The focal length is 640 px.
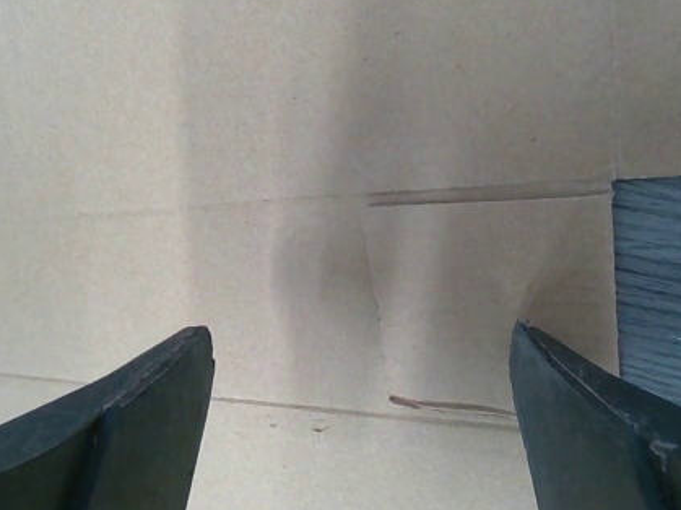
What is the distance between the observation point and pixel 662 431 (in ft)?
0.269

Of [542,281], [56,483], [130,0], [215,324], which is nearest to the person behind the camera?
[56,483]

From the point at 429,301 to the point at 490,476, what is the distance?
1.93 inches

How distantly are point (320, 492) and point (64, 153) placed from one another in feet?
0.431

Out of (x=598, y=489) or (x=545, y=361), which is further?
(x=545, y=361)

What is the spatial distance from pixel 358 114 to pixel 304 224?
0.033 m

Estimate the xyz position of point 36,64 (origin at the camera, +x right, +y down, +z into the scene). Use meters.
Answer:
(-0.092, -0.058, 0.195)

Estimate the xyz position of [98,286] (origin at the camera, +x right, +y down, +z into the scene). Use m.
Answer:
(-0.079, 0.010, 0.212)

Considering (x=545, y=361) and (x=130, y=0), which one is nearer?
(x=545, y=361)

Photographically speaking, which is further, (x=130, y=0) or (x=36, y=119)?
(x=36, y=119)

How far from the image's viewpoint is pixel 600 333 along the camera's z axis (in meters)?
0.140

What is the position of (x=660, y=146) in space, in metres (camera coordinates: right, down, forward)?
(0.064, -0.021, 0.124)

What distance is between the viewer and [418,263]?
0.156m

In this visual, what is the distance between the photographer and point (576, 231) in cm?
13.6

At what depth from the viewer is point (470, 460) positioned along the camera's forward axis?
164 millimetres

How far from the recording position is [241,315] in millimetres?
187

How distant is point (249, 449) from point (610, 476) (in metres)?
0.135

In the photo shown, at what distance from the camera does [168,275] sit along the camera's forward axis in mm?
196

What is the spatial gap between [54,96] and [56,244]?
4.9cm

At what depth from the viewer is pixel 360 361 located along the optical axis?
172mm

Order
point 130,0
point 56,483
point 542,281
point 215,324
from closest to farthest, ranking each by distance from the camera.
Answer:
point 56,483 < point 542,281 < point 130,0 < point 215,324

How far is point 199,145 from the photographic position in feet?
0.578

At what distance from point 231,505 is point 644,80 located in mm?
179
